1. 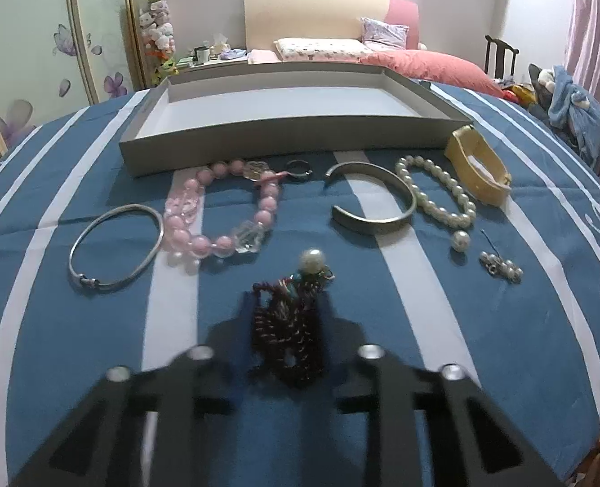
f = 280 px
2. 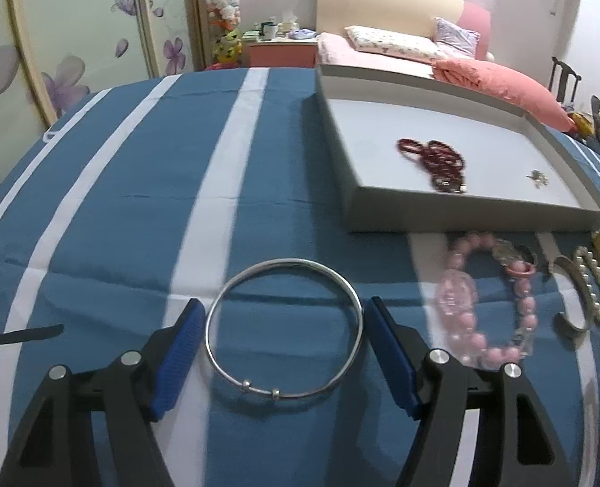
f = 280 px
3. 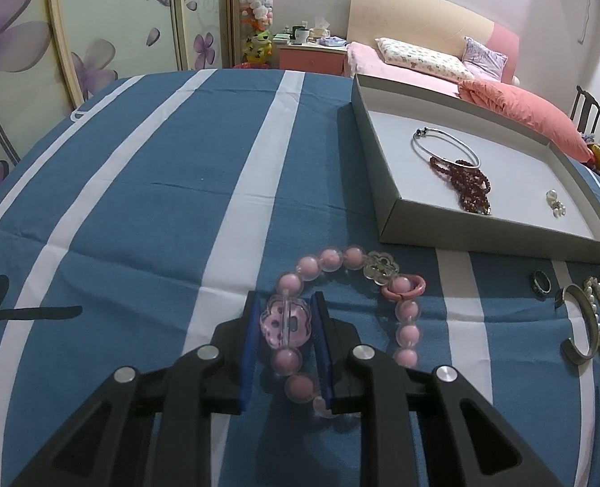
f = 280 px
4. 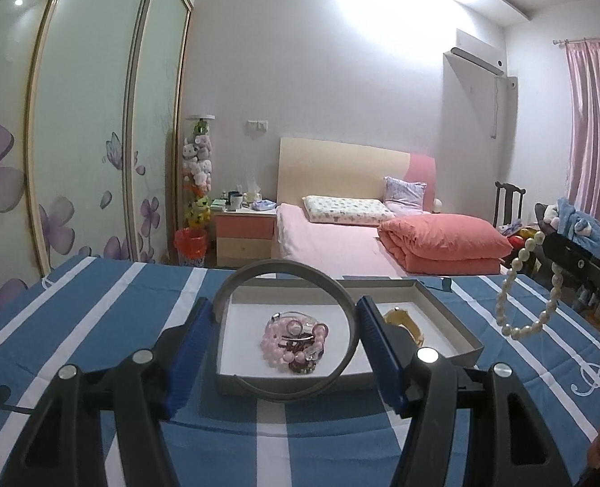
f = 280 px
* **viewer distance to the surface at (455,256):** 48.9 inches
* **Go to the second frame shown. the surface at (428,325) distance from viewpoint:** 4.9 inches
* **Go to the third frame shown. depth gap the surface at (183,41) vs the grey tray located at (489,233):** 34.6 inches
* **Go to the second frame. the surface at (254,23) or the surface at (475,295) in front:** the surface at (475,295)
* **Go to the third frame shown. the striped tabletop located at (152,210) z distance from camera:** 6.3 inches
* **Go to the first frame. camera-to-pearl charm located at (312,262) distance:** 5.5 inches
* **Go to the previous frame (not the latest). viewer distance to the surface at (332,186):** 7.3 inches
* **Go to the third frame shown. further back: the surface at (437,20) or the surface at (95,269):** the surface at (437,20)
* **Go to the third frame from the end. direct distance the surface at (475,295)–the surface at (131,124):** 13.3 inches
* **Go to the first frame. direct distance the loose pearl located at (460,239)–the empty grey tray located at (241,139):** 6.6 inches
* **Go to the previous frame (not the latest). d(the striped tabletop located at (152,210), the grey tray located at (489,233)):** 8.4 inches
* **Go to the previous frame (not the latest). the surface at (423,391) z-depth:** 2.5 inches
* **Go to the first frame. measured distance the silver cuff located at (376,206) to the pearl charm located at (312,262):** 2.7 inches
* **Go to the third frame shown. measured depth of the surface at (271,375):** 4.3 inches
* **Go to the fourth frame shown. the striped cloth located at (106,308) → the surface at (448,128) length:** 115.8 inches
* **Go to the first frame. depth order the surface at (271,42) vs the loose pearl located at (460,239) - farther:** the surface at (271,42)
